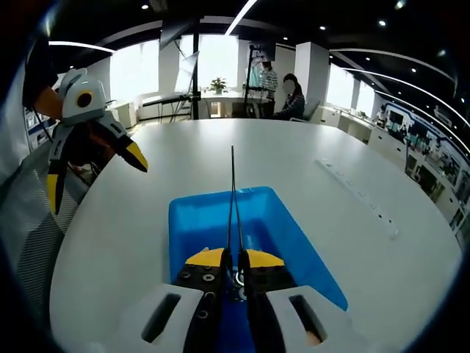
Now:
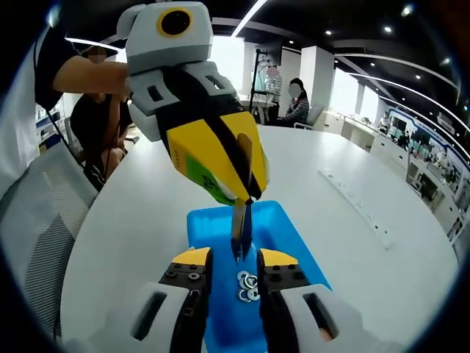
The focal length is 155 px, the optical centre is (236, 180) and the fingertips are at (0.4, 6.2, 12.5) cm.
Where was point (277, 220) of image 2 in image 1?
[272, 208]
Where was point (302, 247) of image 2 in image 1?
[301, 237]
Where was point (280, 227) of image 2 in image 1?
[276, 215]
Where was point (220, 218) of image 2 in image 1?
[207, 206]
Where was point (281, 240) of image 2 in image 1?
[277, 229]
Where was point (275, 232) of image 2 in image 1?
[270, 221]
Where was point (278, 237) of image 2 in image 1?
[274, 226]
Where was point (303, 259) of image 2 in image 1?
[302, 249]
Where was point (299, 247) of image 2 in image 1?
[298, 237]
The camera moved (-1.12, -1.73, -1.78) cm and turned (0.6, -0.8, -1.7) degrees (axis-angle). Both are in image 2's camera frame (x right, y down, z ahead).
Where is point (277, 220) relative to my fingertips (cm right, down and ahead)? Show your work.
In image 1: (272, 208)
Lens distortion: small
With the camera's turn undone = (272, 208) rotated by (-0.6, 0.8, 1.7) degrees = (273, 211)
Parallax in y = 211 − 220 = -9 px, too small to triangulate
Estimated depth ≈ 19.8 cm
Right of the camera ≈ 5.6 cm
Down from the camera ≈ 5.5 cm
From the fingertips = (right, down, depth) − fingertips = (5.6, 5.5, 19.8) − (0.4, 6.2, 12.5) = (5.2, -0.7, 7.3) cm
Between the fingers? no
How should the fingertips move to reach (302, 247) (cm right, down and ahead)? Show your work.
In image 1: (301, 237)
Lens distortion: too large to triangulate
Estimated depth ≈ 14.9 cm
Right of the camera ≈ 7.4 cm
Down from the camera ≈ 7.4 cm
From the fingertips = (right, down, depth) − fingertips = (7.4, 7.4, 14.9) − (0.4, 6.2, 12.5) = (7.0, 1.2, 2.4) cm
Between the fingers? no
